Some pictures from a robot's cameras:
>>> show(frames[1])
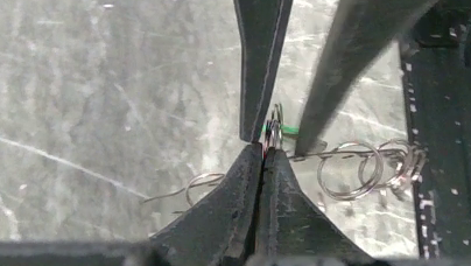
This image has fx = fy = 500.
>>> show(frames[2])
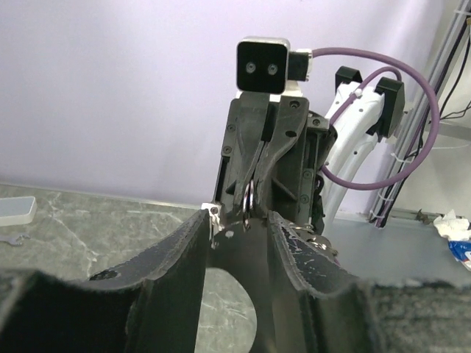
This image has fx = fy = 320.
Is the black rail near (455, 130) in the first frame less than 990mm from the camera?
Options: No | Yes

Yes

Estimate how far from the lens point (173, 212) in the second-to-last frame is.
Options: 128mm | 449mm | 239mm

449mm

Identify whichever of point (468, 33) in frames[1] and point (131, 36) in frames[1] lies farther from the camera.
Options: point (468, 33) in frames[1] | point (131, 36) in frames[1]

point (131, 36) in frames[1]

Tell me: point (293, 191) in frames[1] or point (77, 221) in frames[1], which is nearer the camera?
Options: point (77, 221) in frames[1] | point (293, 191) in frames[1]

point (293, 191) in frames[1]

